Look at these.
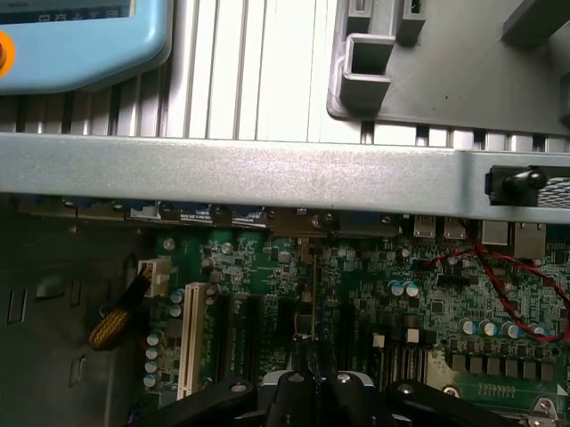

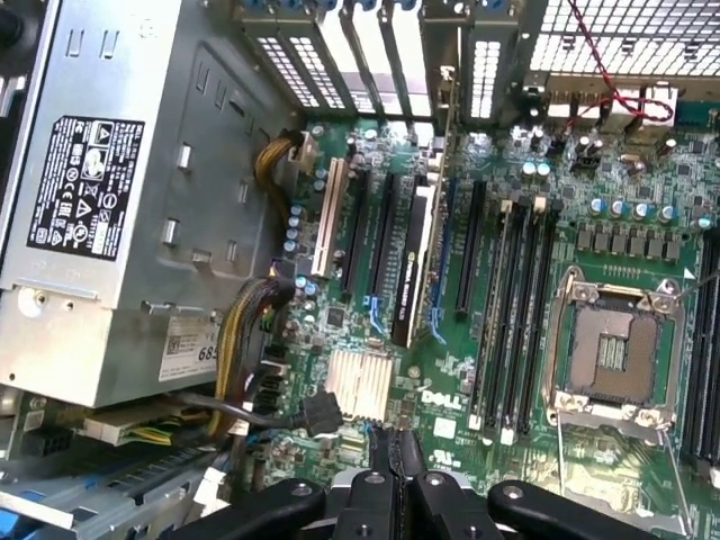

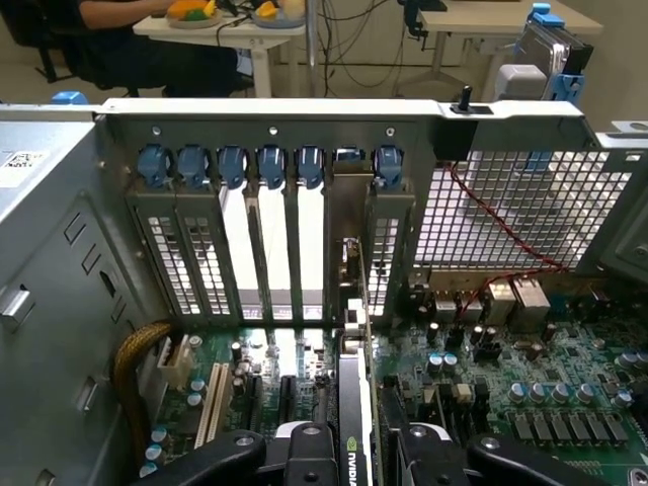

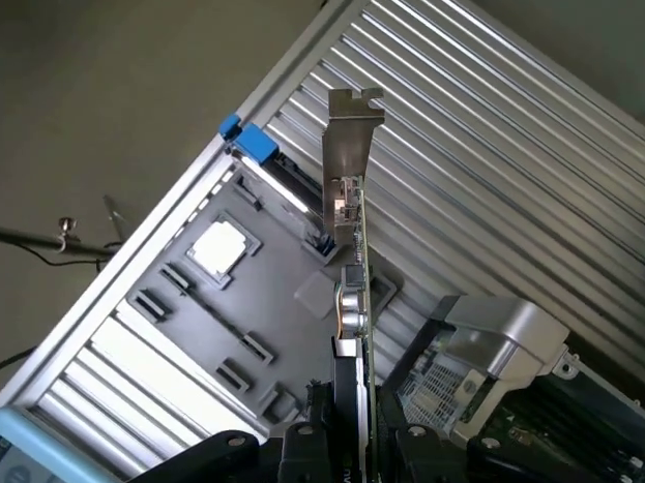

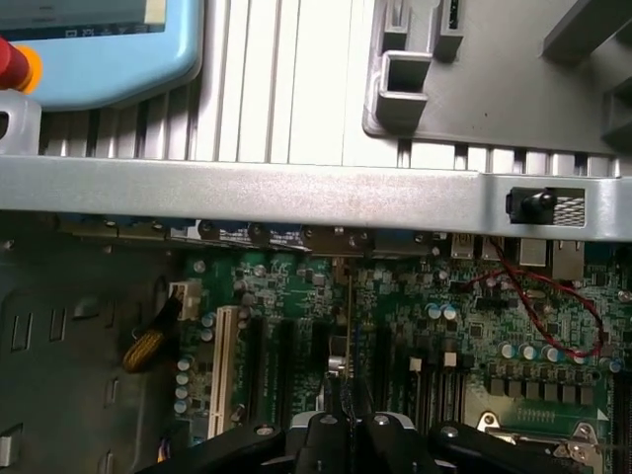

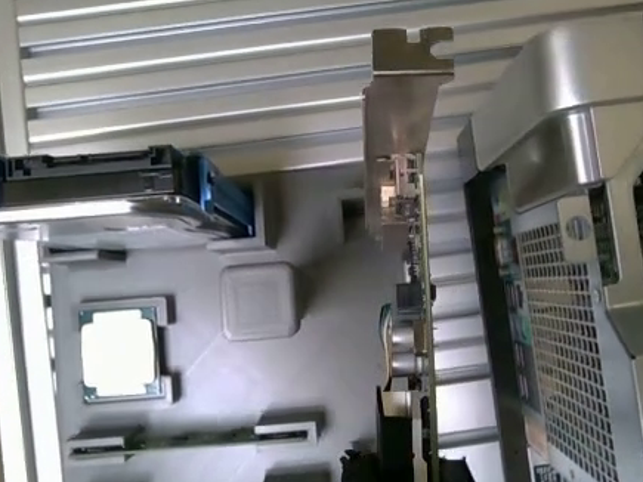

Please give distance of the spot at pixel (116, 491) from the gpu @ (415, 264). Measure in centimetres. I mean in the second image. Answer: 20.5 cm
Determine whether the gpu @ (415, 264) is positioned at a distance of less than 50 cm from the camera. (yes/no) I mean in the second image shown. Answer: yes
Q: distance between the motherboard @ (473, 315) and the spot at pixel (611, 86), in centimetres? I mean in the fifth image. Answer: 18.2 cm
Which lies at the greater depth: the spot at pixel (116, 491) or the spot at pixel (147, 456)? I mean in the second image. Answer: the spot at pixel (147, 456)
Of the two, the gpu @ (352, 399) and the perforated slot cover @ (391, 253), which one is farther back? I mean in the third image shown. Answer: the perforated slot cover
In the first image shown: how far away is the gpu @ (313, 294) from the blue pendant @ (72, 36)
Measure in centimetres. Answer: 24.3 cm
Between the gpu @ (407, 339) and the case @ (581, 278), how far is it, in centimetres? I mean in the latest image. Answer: 11.4 cm
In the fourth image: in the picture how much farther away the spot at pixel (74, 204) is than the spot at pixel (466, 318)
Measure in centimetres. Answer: 91.6 cm
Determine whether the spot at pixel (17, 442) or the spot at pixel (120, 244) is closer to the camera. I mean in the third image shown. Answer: the spot at pixel (17, 442)
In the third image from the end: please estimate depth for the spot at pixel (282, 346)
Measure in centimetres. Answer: 42.2 cm
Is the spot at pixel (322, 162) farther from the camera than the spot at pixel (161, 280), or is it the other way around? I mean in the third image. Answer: the spot at pixel (161, 280)
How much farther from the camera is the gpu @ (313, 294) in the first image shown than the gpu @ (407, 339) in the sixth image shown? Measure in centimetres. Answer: 8.2 cm
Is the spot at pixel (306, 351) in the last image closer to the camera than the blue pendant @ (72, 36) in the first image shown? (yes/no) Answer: no
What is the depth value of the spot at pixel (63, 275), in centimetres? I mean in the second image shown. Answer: 20.0 cm
